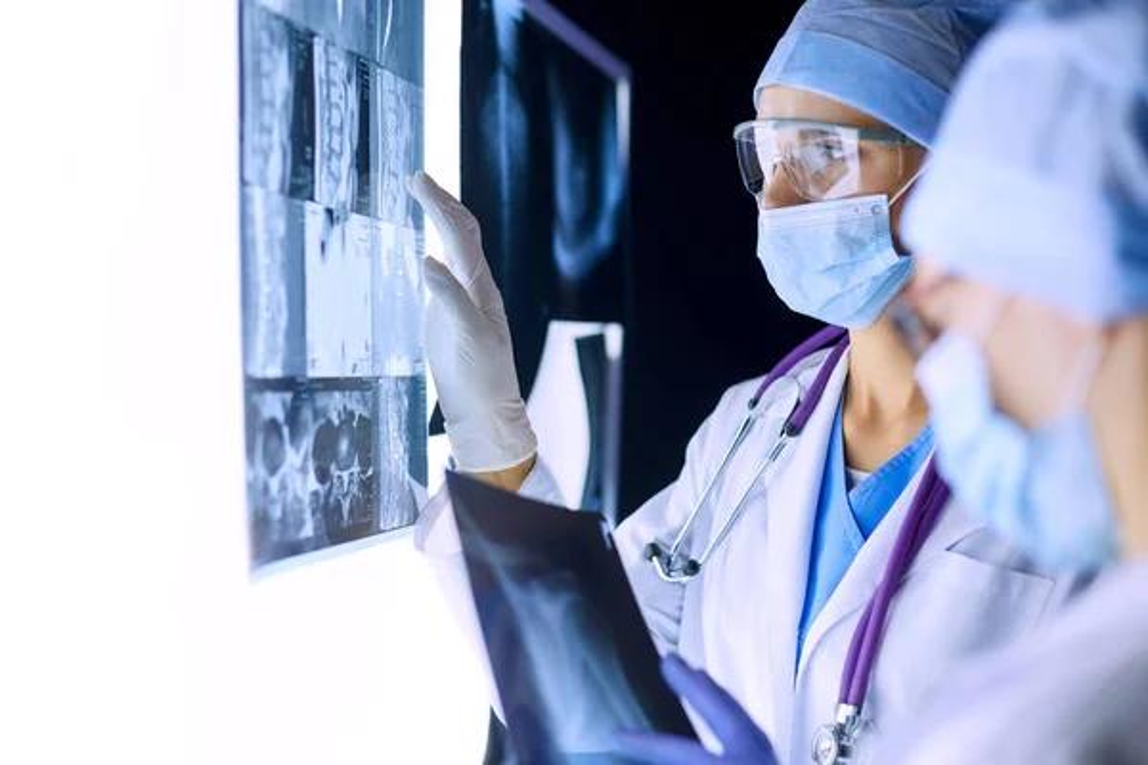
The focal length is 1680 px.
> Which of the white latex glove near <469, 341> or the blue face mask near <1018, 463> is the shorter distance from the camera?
the blue face mask
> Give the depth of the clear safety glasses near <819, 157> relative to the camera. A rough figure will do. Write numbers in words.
one hundred twenty-one centimetres
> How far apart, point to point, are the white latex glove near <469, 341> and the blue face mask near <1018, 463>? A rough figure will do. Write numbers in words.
forty-eight centimetres
